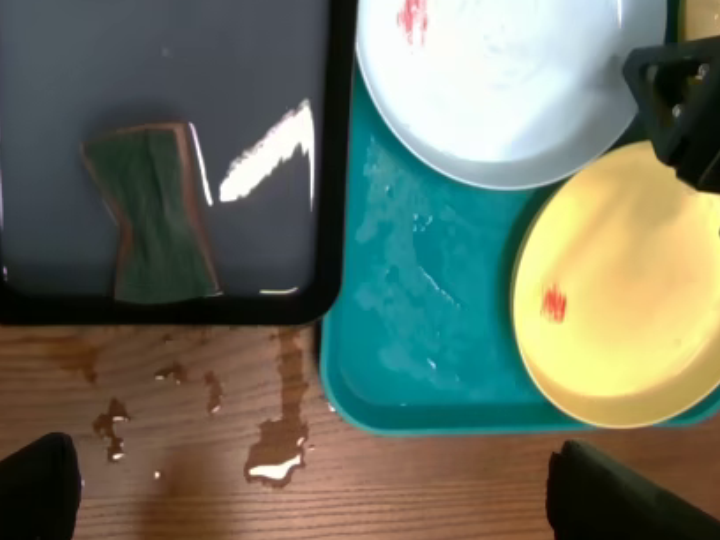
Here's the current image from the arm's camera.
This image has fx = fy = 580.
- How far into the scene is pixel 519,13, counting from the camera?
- 0.334m.
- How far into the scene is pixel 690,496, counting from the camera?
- 0.441m.
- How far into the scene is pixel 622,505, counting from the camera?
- 0.078m.
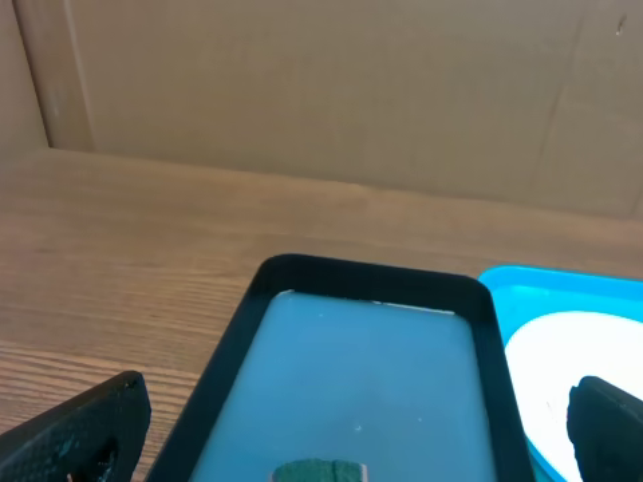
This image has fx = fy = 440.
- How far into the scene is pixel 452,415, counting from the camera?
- 0.276m.
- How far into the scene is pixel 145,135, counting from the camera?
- 0.651m.
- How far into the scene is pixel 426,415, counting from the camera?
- 0.276m.
